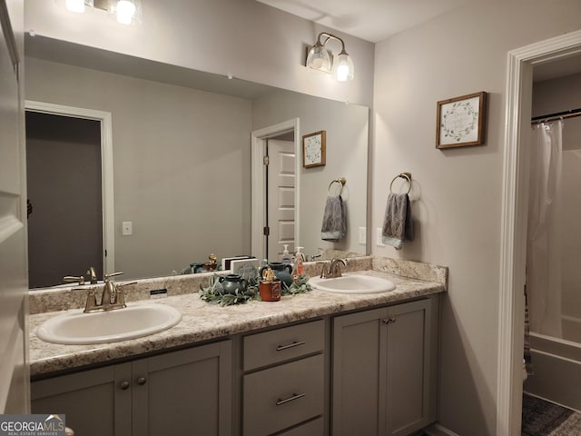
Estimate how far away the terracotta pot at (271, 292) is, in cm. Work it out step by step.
Edge pixels: (258, 291), (281, 291)
True span ≈ 10.5 cm
Span in pixels = 281 − 258 = 23 px
Focal length ≈ 380 px
Distance = focal length × true span ÷ span in pixels = 380 × 10.5 ÷ 23 = 173.5 cm
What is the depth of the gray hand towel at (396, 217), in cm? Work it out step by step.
Edge pixels: (398, 193), (397, 248)
True span ≈ 33.8 cm
Span in pixels = √((398 − 397)² + (248 − 193)²) = 55 px
Distance = focal length × true span ÷ span in pixels = 380 × 33.8 ÷ 55 = 233.5 cm
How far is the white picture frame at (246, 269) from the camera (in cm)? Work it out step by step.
Edge pixels: (230, 268), (258, 268)
True span ≈ 15.1 cm
Span in pixels = 258 − 230 = 28 px
Distance = focal length × true span ÷ span in pixels = 380 × 15.1 ÷ 28 = 204.9 cm
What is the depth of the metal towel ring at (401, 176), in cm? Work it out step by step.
Edge pixels: (389, 184), (412, 184)
True span ≈ 14.1 cm
Span in pixels = 412 − 389 = 23 px
Distance = focal length × true span ÷ span in pixels = 380 × 14.1 ÷ 23 = 233.0 cm
